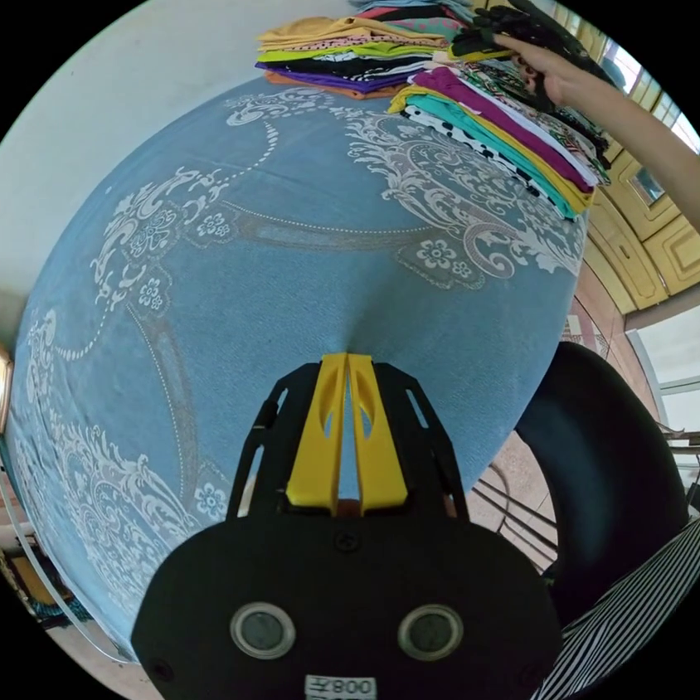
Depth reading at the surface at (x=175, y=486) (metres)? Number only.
0.22
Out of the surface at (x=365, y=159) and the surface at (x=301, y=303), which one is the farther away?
surface at (x=365, y=159)
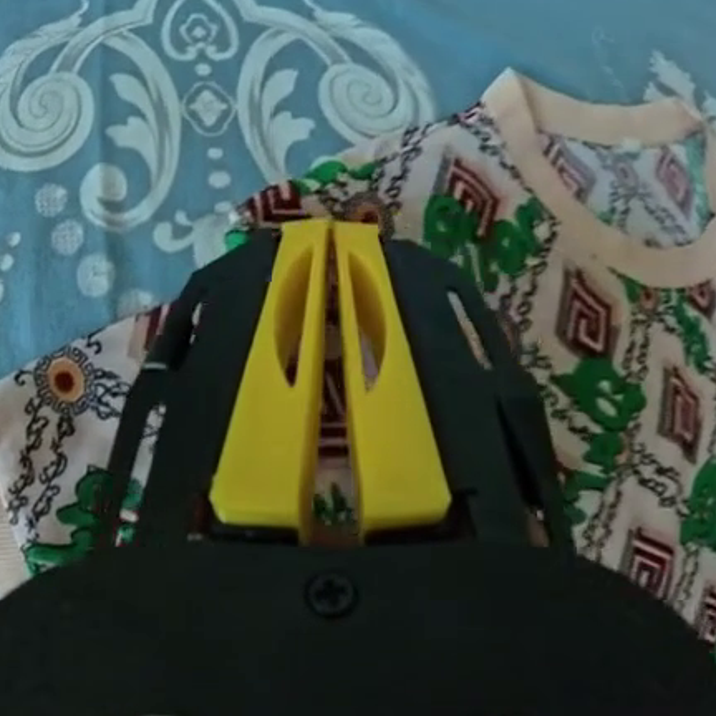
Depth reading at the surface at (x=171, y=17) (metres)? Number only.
0.23
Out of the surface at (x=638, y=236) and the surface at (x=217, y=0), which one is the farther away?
surface at (x=638, y=236)
